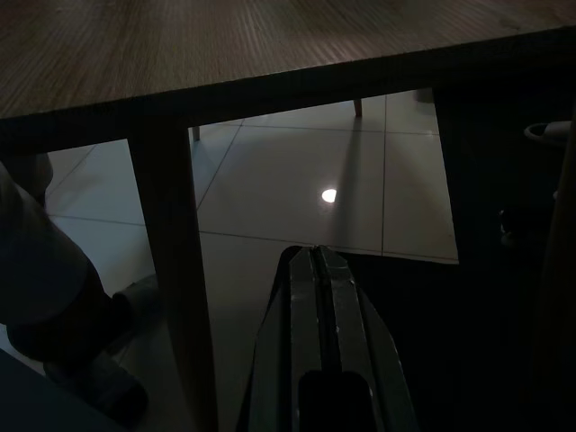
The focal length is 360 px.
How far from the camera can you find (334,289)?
3.25 inches

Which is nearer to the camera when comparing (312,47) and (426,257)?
(312,47)

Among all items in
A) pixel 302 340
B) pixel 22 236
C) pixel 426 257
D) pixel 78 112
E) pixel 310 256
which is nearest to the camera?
pixel 302 340

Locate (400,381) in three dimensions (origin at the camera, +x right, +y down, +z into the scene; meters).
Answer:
(0.021, 0.032, 0.068)

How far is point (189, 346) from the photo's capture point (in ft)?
1.349

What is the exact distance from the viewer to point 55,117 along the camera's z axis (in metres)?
0.147

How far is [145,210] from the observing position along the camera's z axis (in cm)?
30.5

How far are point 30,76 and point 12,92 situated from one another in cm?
1.6

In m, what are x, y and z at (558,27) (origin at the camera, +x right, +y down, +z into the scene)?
(0.121, -0.084, 0.164)

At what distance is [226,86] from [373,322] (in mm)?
117

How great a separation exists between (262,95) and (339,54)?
0.131ft

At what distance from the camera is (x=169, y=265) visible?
0.340 metres

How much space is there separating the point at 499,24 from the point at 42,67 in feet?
0.723

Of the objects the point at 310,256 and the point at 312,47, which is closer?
the point at 310,256

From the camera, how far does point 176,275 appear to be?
0.349 meters

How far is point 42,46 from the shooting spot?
0.193 m

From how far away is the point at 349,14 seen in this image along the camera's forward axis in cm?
19.7

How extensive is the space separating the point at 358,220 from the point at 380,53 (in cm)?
91.2

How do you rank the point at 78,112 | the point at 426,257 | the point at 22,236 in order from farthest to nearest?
the point at 426,257
the point at 22,236
the point at 78,112

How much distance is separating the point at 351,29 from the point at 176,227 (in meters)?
0.216

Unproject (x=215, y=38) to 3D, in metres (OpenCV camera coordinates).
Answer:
(-0.039, -0.091, 0.187)

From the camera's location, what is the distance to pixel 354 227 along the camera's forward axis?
103.3 cm

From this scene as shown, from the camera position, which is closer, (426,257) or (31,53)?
(31,53)
